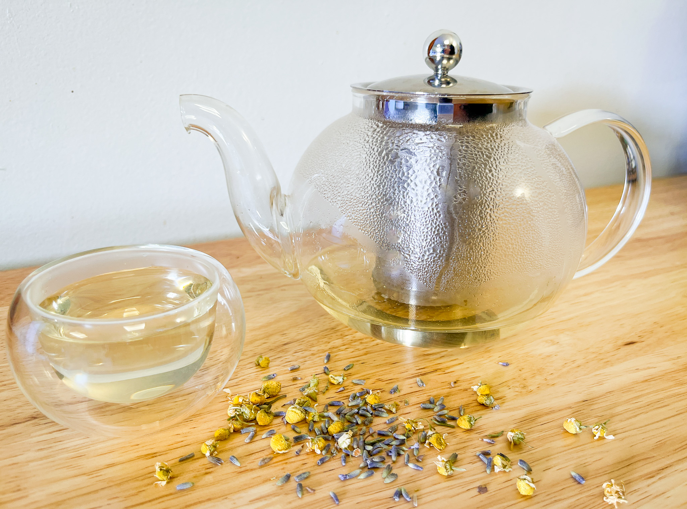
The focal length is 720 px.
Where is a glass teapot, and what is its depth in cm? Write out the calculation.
Pixel: (427, 205)
Opposite edges: (231, 192), (640, 219)
Apparent span = √((640 - 231)² + (219 - 192)²) = 410 px
Physical span ≈ 17.7 cm
Depth = focal length × physical span / apparent span = 720 × 17.7 / 410 = 31.1 cm
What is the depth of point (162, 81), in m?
0.422
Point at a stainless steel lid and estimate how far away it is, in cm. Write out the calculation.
Pixel: (440, 80)
Opposite edges: (352, 85), (531, 91)
Apparent span = √((531 - 352)² + (91 - 85)²) = 179 px
Physical span ≈ 7.8 cm
Depth = focal length × physical span / apparent span = 720 × 7.8 / 179 = 31.4 cm
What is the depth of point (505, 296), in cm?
31.4
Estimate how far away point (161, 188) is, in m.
0.454
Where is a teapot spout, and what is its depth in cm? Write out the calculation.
Pixel: (245, 179)
Opposite edges: (204, 96), (296, 276)
Apparent span = √((296 - 204)² + (276 - 96)²) = 202 px
Physical span ≈ 9.4 cm
Depth = focal length × physical span / apparent span = 720 × 9.4 / 202 = 33.5 cm
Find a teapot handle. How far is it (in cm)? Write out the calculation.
Pixel: (629, 192)
Opposite edges: (609, 112), (617, 251)
Apparent span = √((617 - 609)² + (251 - 112)²) = 139 px
Physical span ≈ 6.9 cm
Depth = focal length × physical span / apparent span = 720 × 6.9 / 139 = 35.7 cm
